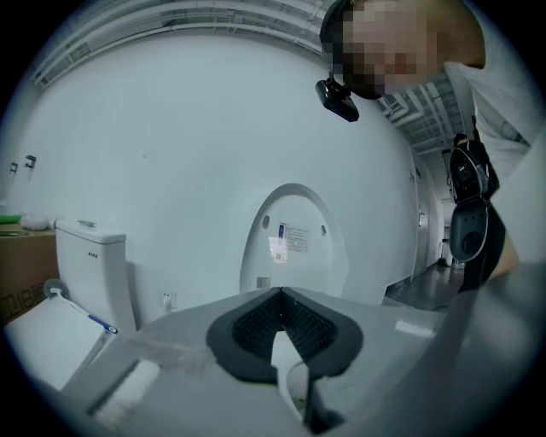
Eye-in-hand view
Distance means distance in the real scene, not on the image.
[INFO] line length point x=178, y=293 to point x=201, y=258: 18.8 centimeters.
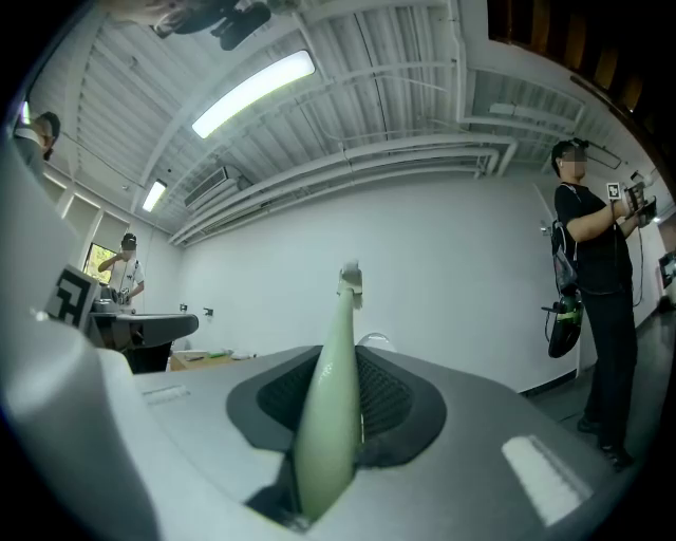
[INFO] line length point x=389, y=320 to point x=336, y=271: 62.9 centimeters.
